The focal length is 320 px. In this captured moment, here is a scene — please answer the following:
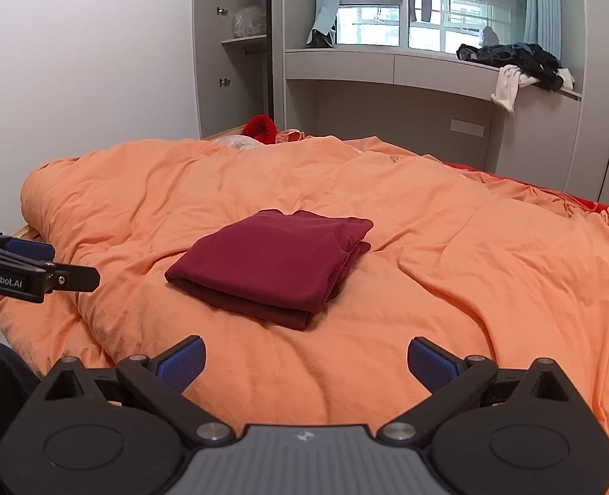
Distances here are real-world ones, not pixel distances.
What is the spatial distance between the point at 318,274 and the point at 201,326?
0.468 ft

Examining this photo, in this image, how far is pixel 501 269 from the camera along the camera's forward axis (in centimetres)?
39.7

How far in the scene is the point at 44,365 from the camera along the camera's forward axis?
359 millimetres

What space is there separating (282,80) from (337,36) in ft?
2.82

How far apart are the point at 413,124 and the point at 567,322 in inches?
84.77

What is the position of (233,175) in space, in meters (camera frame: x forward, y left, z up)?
(0.795, 0.182, 0.186)

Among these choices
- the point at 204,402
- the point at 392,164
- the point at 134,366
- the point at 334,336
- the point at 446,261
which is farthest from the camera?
the point at 392,164

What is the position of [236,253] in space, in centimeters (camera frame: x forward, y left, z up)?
(40.0, 8.6, -0.7)

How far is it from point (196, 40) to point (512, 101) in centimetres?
195.9

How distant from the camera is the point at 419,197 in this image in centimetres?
64.4

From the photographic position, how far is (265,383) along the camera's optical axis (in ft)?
0.90

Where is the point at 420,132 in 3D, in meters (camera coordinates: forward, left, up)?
(2.164, -0.864, 0.867)

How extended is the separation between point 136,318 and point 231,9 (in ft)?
7.89

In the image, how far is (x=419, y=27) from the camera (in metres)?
2.10

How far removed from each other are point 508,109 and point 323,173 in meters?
1.29

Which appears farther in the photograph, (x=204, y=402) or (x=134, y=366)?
(x=204, y=402)

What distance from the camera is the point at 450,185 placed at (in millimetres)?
699

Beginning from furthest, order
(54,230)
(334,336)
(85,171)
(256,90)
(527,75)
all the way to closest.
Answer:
(256,90)
(527,75)
(85,171)
(54,230)
(334,336)

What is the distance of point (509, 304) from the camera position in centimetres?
32.7

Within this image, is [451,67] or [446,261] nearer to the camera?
[446,261]

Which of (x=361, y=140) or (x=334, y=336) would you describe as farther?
(x=361, y=140)

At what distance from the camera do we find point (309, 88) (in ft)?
7.08

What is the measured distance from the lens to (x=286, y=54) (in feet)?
5.78
